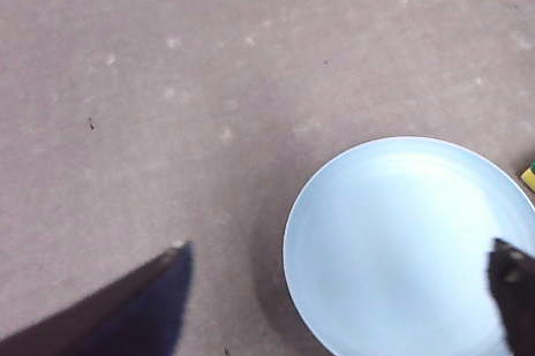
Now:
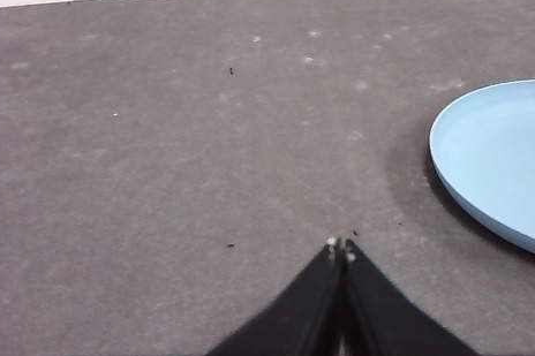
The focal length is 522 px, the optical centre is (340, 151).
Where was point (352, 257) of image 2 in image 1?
on the gripper
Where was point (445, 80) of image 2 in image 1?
[306, 116]
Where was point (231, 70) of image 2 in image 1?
[91, 123]
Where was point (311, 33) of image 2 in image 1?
[170, 43]
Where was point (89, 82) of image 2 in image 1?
out of view
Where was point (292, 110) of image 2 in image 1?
[160, 183]
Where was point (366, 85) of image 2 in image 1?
[230, 134]
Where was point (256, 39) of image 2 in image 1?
[111, 60]
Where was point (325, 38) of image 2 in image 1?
[185, 51]
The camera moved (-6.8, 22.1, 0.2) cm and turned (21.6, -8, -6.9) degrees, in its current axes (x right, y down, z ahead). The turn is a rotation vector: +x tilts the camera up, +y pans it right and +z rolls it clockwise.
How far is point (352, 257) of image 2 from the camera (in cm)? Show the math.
Match in image 1: it moves with the camera, so can't triangulate
Depth ≈ 11.7 cm
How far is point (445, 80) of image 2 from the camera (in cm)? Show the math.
Match in image 1: (306, 116)
Lens distortion: small
Without the rotation = (306, 116) rotated by (-21.6, 8, 6.9) degrees = (372, 319)
Disparity in y = 319 - 80 = 239 px
Pixels from centre = 319 - 151 = 168 px
Depth = (focal length × move down - pixels from centre × move ahead) / disparity = (522 × 22.1 - 168 × 0.2) / 239 = (11536.2 - 33.6) / 239 = 11502.6 / 239 = 48.1 cm
